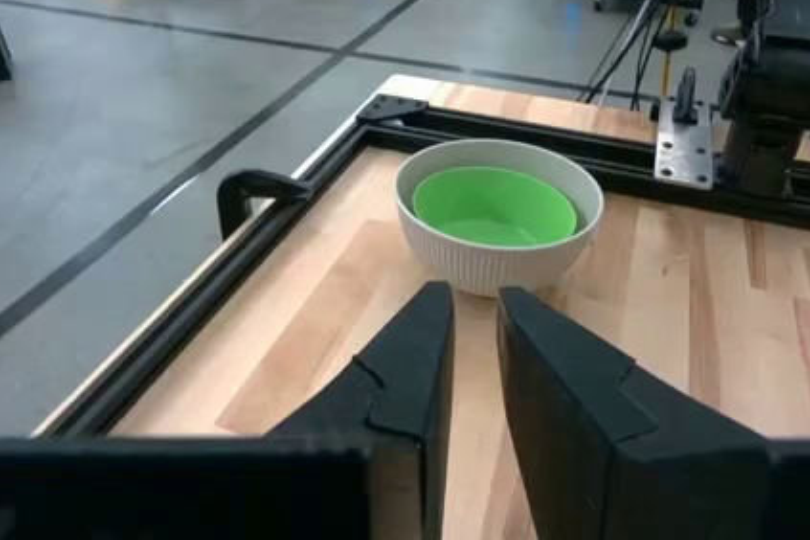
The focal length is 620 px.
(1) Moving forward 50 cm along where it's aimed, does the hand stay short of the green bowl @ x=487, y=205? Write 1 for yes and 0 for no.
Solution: 0
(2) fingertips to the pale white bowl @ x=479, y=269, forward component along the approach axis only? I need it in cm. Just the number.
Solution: 26.7
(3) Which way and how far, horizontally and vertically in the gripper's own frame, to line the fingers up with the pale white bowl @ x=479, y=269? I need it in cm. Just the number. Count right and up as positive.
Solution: +2.8, -12.3
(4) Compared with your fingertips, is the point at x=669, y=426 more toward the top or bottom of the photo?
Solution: bottom
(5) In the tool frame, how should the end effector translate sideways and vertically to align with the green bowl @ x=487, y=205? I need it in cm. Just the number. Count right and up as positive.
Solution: +4.4, -12.1
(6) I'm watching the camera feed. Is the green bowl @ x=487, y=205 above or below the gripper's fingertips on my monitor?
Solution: above
